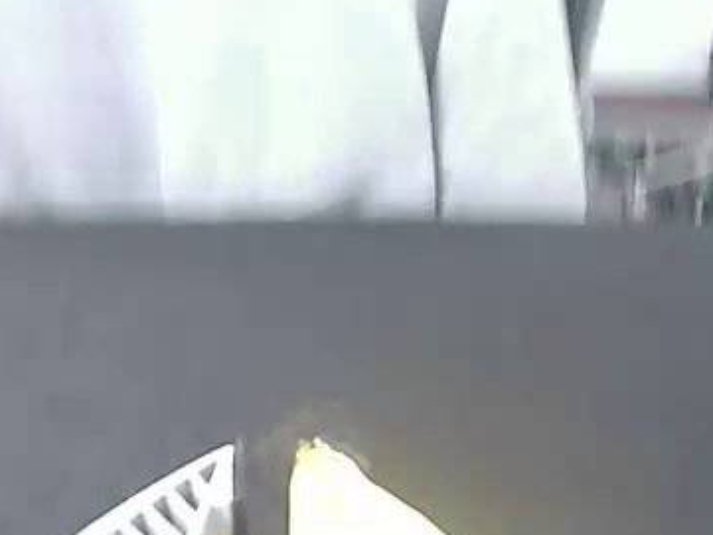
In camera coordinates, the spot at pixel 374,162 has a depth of 0.689 m.
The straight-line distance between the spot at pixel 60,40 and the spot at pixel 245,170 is 0.160 m.
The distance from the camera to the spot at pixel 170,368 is 0.475 m.
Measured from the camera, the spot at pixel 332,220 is 0.569 m away.
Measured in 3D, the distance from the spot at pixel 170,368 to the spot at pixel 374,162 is 0.276 m.
